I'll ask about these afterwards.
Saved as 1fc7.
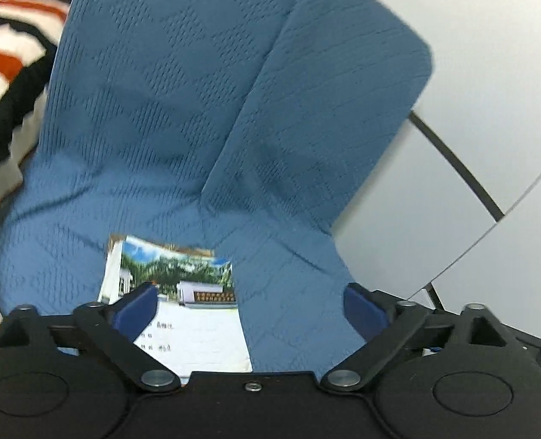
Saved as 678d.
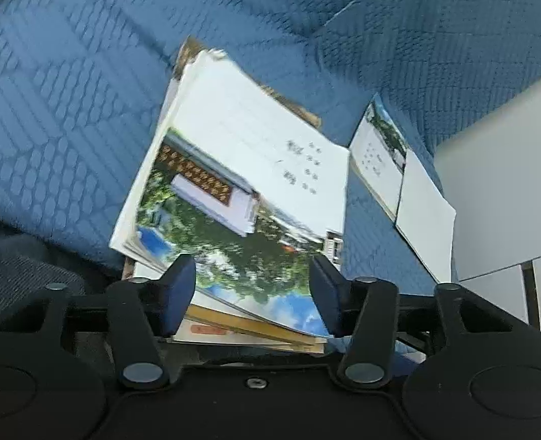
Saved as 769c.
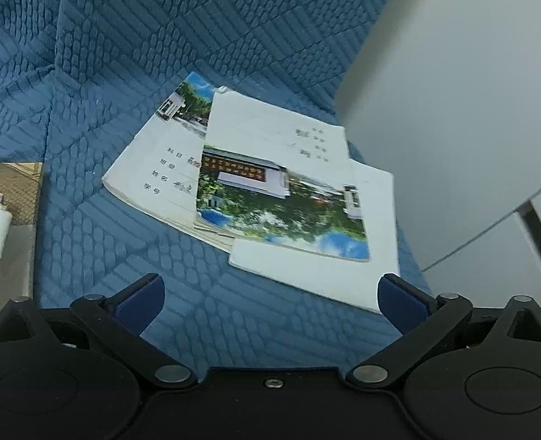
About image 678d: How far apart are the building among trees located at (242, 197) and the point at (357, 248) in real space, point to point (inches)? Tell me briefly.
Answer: They're about 8.2 inches apart.
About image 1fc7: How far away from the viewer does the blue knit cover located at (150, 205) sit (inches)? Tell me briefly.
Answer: Around 22.7 inches.
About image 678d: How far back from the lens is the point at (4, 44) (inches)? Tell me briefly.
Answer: About 8.7 inches from the camera.
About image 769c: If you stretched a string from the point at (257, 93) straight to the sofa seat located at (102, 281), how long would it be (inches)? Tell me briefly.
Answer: My estimate is 11.5 inches.
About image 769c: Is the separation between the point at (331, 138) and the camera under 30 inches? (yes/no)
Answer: yes
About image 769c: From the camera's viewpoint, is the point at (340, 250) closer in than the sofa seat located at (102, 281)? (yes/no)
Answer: no
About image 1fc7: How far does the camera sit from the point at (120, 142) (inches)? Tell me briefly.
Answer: The depth is 20.6 inches.
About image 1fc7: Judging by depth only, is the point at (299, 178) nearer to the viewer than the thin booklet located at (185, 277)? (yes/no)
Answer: no
